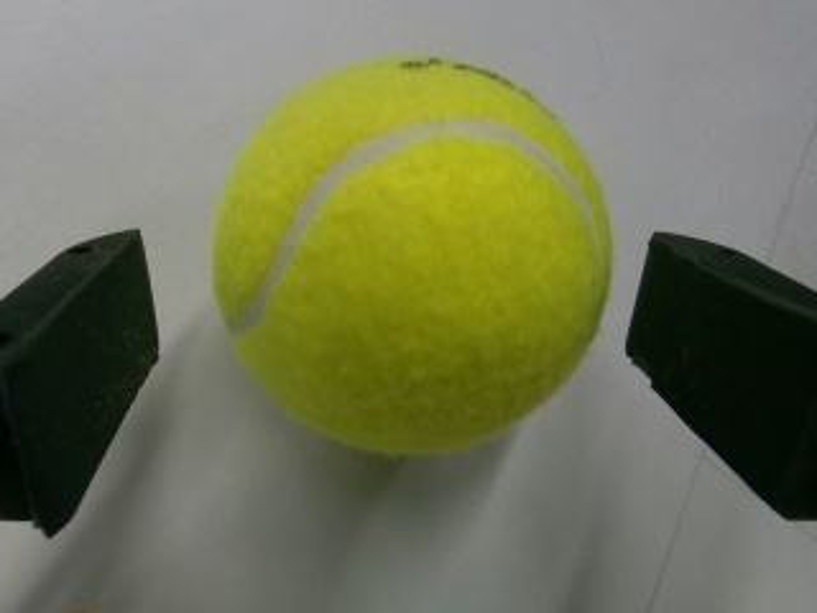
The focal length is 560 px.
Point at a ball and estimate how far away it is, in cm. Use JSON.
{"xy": [409, 256], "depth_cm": 6.7}
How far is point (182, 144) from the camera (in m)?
0.14
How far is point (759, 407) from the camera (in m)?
0.07
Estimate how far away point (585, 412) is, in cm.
13.1
